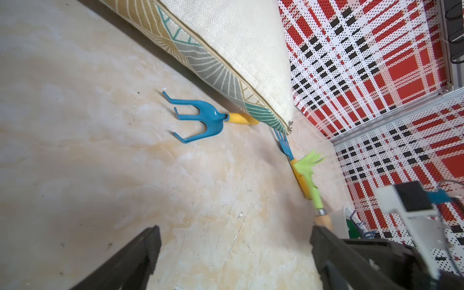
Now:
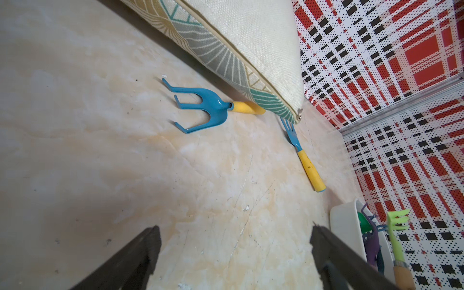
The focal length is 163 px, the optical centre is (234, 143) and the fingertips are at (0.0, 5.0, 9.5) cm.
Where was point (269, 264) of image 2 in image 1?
[262, 269]
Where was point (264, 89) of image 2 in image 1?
[257, 103]
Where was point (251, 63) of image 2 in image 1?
[246, 80]
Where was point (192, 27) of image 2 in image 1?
[192, 47]
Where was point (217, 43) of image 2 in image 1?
[215, 62]
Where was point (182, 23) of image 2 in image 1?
[183, 43]
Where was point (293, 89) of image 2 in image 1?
[284, 103]
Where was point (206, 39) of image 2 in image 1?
[205, 58]
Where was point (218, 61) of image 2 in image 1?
[216, 77]
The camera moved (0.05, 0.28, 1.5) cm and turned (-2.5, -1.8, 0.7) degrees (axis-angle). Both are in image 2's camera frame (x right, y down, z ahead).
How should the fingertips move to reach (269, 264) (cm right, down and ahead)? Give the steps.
In image 1: (262, 269)
Lens distortion: small
Without the rotation = (262, 269) rotated by (2.5, 1.8, -0.7) degrees = (268, 258)
Parallax in y = 258 − 264 = -6 px, too small to triangulate
Depth ≈ 23.5 cm
Right of the camera ≈ 5.1 cm
Down from the camera ≈ 16.3 cm
Offset = (right, down, depth) − fingertips = (5.1, 16.3, 23.5) − (0.0, 5.0, 9.5) = (5.1, 11.3, 14.0) cm
Would closing now pinch that exact spot? no
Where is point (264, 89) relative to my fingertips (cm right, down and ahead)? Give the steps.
In image 1: (257, 103)
Lens distortion: small
Without the rotation = (257, 103) rotated by (2.5, 1.8, -0.7) degrees = (262, 95)
Parallax in y = 95 − 89 = 6 px, too small to triangulate
Depth ≈ 23.7 cm
Right of the camera ≈ 4.4 cm
Down from the camera ≈ -7.4 cm
Offset = (right, down, depth) − fingertips = (4.4, -7.4, 23.7) − (0.0, 5.0, 9.5) = (4.4, -12.4, 14.2) cm
Would closing now pinch that exact spot? no
